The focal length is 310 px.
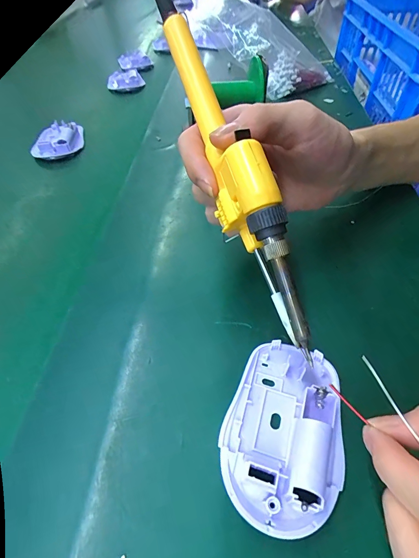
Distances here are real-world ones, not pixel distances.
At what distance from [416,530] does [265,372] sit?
0.097 meters

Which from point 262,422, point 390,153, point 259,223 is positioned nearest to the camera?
point 259,223

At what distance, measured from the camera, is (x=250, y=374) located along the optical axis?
0.627 feet

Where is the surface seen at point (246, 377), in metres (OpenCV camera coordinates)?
(0.022, 0.060, 0.189)

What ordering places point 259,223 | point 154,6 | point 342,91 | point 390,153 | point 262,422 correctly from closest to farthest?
1. point 259,223
2. point 262,422
3. point 390,153
4. point 342,91
5. point 154,6

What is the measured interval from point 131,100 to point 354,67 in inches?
17.39

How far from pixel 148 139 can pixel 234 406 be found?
0.334m

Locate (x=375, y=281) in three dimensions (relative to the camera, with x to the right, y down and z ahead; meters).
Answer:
(0.149, 0.002, 0.280)

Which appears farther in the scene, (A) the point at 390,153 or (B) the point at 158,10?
(B) the point at 158,10

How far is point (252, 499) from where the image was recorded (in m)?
0.150

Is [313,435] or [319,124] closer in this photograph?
[313,435]

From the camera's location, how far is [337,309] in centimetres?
28.0

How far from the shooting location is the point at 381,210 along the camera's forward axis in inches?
11.50

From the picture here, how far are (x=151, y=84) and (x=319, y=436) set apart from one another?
0.592 metres

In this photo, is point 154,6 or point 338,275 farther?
point 154,6

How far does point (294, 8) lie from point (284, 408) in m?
1.192

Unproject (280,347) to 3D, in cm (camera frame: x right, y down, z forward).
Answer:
(4.6, 4.5, 20.3)

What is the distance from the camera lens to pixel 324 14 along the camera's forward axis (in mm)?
826

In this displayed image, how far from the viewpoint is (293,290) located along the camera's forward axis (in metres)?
0.153

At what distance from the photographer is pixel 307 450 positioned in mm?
151

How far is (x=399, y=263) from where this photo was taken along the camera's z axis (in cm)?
28.1

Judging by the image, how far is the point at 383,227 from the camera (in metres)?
0.290

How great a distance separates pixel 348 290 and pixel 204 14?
1060mm
